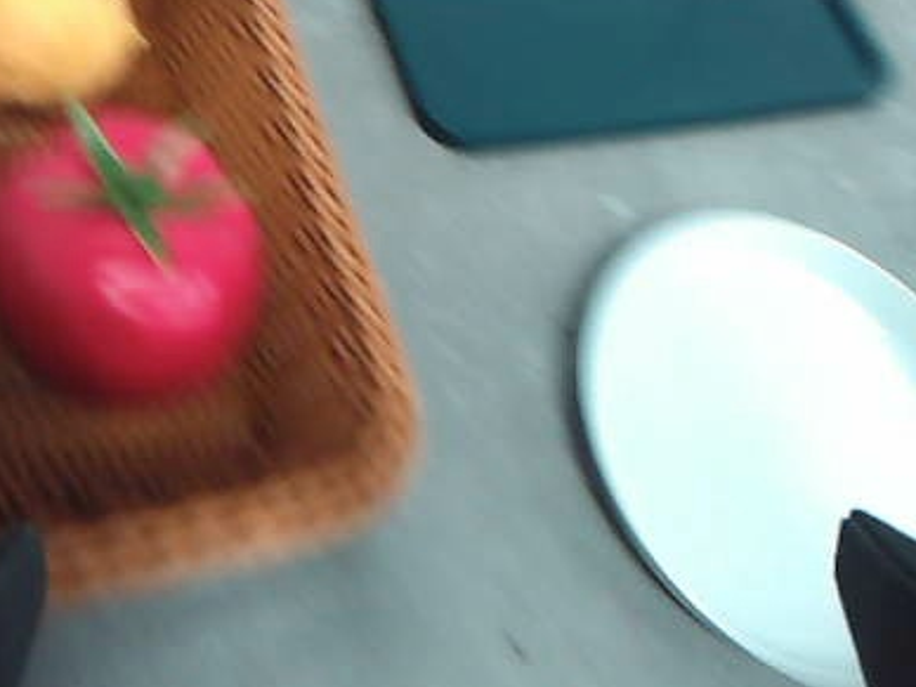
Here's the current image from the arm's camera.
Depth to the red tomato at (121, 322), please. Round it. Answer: 0.28 m
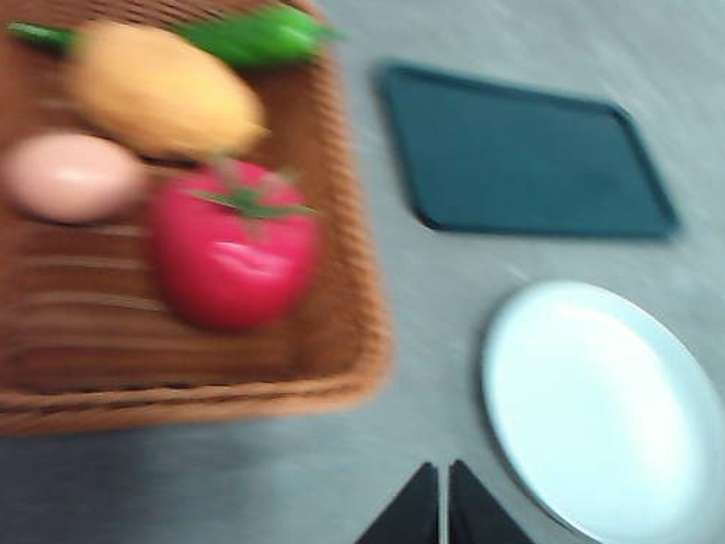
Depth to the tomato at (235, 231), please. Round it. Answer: 0.30 m
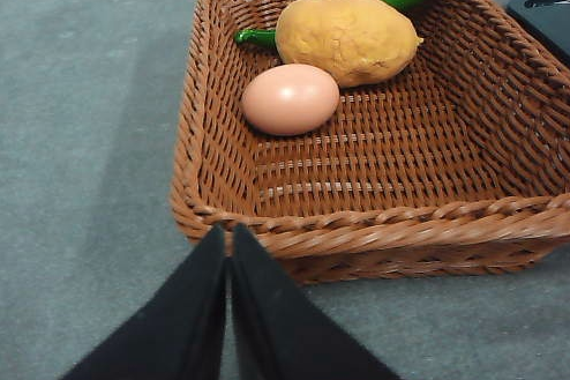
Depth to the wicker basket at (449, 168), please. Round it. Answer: 0.29 m
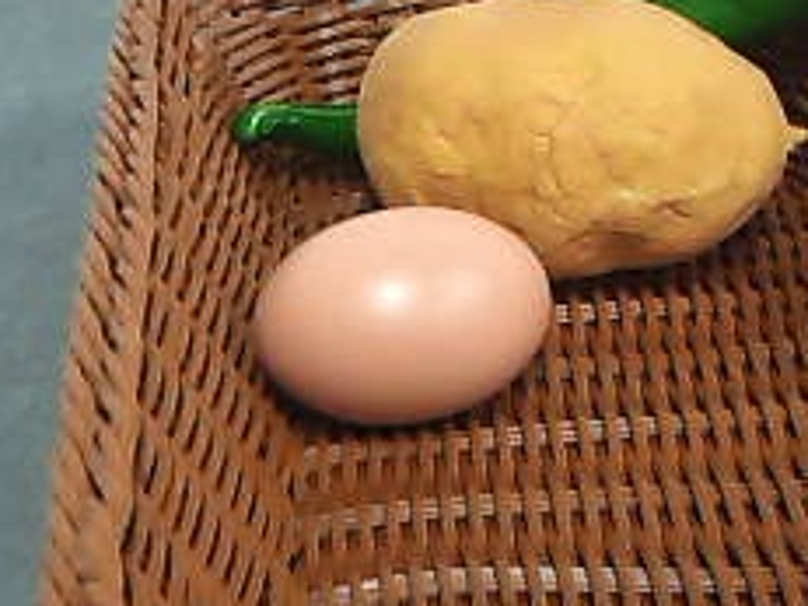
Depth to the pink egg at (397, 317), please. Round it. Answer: 0.31 m
